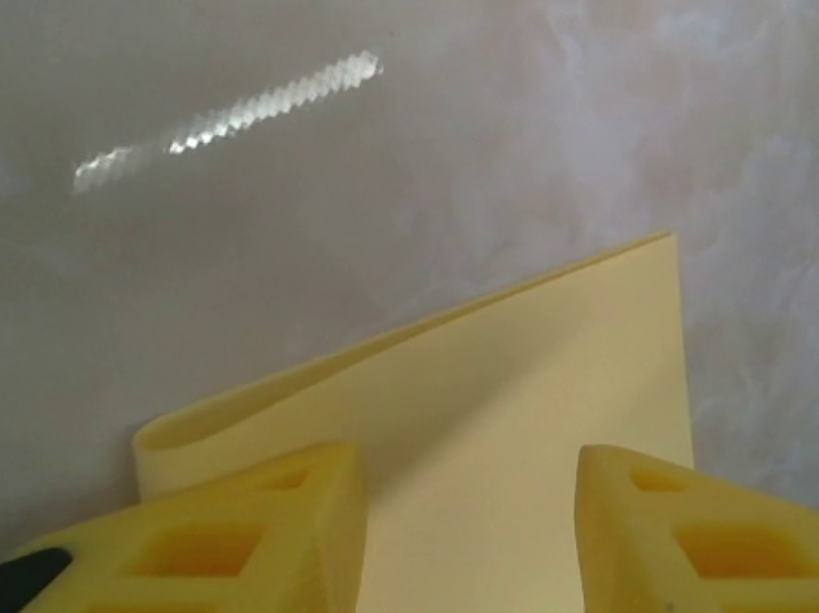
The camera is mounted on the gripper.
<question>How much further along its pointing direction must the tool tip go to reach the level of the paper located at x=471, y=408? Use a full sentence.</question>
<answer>Ignoring sideways offset, the paper located at x=471, y=408 is ahead of the fingertips along the gripper's pointing direction by 13 mm.</answer>
